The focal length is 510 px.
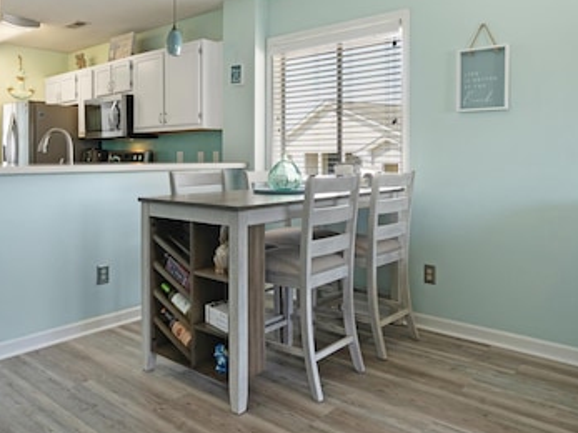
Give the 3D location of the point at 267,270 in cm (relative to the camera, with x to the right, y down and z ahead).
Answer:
(-10, 25, 246)

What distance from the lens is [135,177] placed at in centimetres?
346

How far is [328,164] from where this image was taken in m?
3.79

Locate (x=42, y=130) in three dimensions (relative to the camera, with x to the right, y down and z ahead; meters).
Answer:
(-2.51, -0.89, 5.13)

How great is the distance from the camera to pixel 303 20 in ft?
12.4

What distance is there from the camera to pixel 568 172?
2710 millimetres

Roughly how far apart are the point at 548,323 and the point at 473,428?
102 centimetres

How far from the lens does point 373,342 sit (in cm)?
308

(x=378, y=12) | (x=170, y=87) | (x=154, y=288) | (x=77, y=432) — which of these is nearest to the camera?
(x=77, y=432)

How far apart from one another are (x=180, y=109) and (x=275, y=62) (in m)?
0.97

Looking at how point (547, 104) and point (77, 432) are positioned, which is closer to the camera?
point (77, 432)

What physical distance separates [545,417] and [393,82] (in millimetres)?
2111

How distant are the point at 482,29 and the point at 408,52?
479 mm

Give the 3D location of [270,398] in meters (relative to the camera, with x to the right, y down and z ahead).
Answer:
(-0.08, 0.81, 2.42)

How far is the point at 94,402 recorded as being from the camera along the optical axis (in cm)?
239

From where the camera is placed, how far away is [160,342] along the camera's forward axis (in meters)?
2.75

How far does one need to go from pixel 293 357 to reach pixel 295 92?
80.2 inches

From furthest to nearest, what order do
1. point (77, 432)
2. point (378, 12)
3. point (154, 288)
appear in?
1. point (378, 12)
2. point (154, 288)
3. point (77, 432)

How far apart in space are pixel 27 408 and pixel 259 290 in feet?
3.70

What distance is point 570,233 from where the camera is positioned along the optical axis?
108 inches

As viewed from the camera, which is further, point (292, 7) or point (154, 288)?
point (292, 7)

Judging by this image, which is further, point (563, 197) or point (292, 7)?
point (292, 7)

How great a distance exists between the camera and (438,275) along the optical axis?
3253 millimetres
